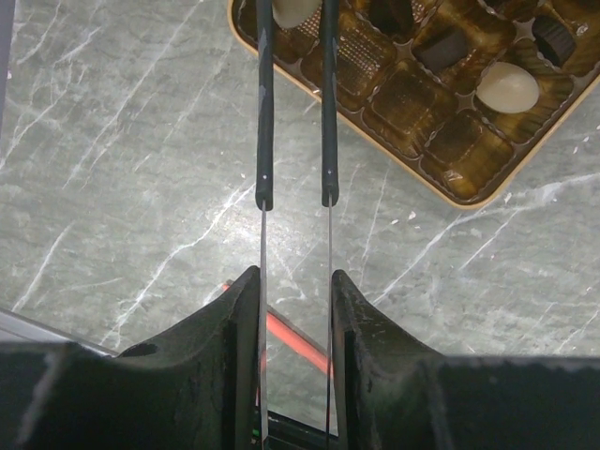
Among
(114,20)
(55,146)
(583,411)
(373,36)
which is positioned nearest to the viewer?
(583,411)

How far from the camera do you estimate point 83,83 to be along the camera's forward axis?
0.970 ft

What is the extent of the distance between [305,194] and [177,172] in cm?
9.7

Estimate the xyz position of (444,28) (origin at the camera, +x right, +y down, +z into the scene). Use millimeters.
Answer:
(80, -108, 219)

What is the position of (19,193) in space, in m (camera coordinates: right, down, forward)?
(-0.224, -0.025, 0.329)

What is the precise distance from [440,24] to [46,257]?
34.2cm

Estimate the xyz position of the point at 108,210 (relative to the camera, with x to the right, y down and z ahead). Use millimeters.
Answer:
(-150, -11, 323)

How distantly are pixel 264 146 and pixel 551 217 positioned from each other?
23.6cm

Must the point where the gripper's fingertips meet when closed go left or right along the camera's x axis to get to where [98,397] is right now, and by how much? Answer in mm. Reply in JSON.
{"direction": "left", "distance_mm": 20}

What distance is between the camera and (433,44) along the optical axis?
0.726ft

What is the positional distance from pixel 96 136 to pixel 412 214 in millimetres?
241

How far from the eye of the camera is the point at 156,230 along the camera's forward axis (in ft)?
1.056

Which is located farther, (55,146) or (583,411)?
(55,146)

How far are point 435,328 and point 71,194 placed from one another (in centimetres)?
30.5

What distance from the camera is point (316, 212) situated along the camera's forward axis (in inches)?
11.82

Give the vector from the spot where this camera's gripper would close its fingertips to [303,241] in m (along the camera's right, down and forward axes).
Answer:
(0.003, -0.006, 0.159)

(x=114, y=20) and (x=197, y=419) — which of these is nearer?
(x=197, y=419)

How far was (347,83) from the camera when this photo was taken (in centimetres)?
24.3

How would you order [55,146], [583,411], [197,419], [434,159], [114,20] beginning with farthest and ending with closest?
[55,146], [114,20], [434,159], [197,419], [583,411]

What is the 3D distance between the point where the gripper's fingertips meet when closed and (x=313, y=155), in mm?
155

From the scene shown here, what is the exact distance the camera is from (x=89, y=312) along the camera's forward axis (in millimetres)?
354

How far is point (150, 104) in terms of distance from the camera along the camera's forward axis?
294 millimetres

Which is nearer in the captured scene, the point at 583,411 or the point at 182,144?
the point at 583,411

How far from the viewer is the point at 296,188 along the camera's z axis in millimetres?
297

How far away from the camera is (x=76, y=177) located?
0.318 m

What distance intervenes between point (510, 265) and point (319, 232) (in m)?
0.144

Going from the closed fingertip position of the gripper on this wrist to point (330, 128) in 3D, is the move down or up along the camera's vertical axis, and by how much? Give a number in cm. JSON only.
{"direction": "up", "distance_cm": 5.2}
